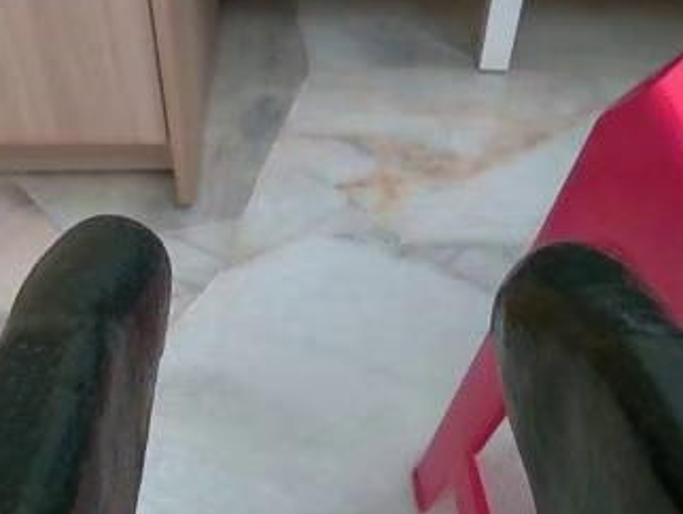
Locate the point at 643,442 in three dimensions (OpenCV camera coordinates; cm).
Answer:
(2.4, 1.5, 7.1)

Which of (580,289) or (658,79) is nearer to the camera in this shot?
(580,289)

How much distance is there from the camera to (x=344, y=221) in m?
0.927

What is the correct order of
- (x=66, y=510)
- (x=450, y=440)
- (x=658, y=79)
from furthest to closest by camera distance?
(x=450, y=440) > (x=658, y=79) > (x=66, y=510)

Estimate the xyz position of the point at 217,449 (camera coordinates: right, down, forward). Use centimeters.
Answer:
(-10.7, 16.5, 73.5)

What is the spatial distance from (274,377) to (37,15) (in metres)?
0.388

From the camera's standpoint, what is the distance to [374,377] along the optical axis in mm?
794

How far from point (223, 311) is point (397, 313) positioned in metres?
0.169

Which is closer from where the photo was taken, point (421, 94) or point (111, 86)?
point (111, 86)

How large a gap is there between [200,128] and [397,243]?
25.4 cm

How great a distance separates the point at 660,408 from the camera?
0.234 ft

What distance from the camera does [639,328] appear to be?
0.081m

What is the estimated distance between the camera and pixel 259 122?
1030 mm

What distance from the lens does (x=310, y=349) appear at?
810 millimetres

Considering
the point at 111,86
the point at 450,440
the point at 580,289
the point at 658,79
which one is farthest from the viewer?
the point at 111,86

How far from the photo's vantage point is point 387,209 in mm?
943

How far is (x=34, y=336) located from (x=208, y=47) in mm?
989

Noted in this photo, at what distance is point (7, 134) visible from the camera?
84.4cm

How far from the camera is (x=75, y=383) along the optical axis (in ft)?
0.217

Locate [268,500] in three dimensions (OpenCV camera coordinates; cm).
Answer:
(-6.1, 19.9, 70.6)

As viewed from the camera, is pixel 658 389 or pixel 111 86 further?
pixel 111 86

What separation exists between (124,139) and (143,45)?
11.4cm

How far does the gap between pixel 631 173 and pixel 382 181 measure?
23.56 inches
